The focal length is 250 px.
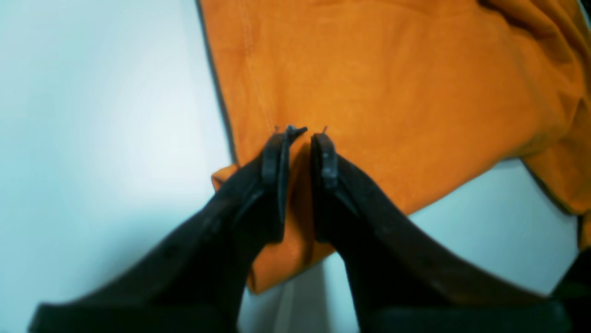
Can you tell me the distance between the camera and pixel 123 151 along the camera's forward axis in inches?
4.08

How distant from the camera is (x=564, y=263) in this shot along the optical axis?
0.213 meters

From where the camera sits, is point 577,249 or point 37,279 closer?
point 37,279

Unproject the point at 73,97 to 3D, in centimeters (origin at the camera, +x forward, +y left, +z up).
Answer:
(9.8, 9.0, 2.8)

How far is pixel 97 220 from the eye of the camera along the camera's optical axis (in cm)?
9.9

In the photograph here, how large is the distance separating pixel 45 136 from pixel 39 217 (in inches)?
1.21

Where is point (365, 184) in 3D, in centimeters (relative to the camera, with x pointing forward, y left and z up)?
(8.0, -2.1, -0.5)

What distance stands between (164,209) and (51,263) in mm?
43

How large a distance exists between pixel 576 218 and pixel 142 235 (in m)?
0.337

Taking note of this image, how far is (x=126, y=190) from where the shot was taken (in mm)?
103

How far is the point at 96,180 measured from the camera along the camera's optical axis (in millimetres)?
100

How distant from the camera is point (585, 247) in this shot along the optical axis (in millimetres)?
220

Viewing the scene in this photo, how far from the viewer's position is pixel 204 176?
114mm

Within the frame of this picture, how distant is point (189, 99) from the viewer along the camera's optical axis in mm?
114

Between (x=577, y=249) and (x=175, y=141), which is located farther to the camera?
(x=577, y=249)

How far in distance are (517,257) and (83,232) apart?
0.270m

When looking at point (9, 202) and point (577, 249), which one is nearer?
point (9, 202)

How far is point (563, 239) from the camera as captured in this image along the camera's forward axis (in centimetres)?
21.4

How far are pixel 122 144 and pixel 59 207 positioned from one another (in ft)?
0.107

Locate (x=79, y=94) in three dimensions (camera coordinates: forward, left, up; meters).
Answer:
(0.099, 0.088, 0.030)
